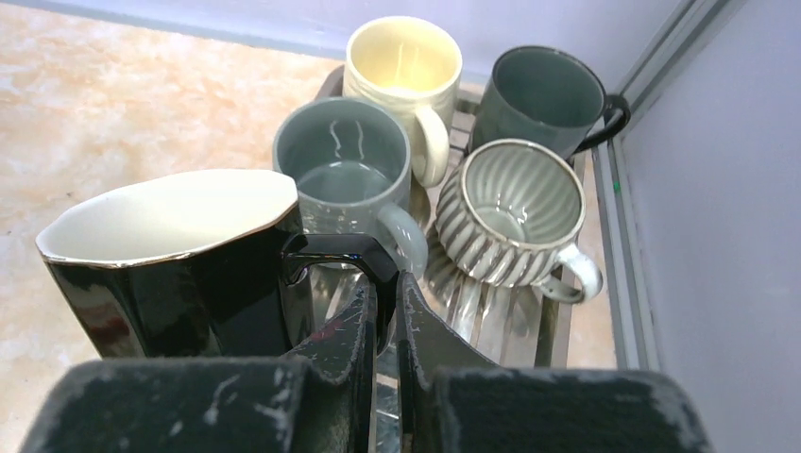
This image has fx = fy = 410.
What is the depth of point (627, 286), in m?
0.35
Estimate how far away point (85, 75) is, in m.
0.38
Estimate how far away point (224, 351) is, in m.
0.13
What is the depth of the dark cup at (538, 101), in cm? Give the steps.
True size ≈ 12.0 cm
Edges: (482, 98), (628, 108)
Apparent size = √((628 − 482)² + (108 − 98)²) = 146 px
Depth = focal length × true size / apparent size = 410 × 12.0 / 146 = 33.7 cm
